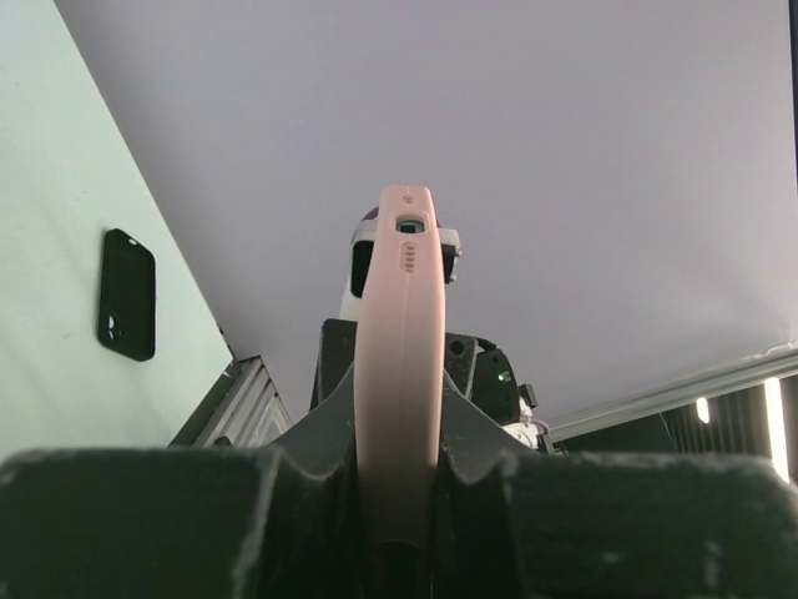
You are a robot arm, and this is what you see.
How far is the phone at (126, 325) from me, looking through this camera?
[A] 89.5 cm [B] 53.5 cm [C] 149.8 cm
B
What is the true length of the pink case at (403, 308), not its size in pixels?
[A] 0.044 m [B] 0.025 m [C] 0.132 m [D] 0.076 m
D
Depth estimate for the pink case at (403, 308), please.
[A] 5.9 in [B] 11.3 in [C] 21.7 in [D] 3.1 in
D
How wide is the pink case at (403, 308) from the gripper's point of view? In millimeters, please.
14 mm
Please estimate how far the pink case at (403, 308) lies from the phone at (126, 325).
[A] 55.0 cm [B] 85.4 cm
A
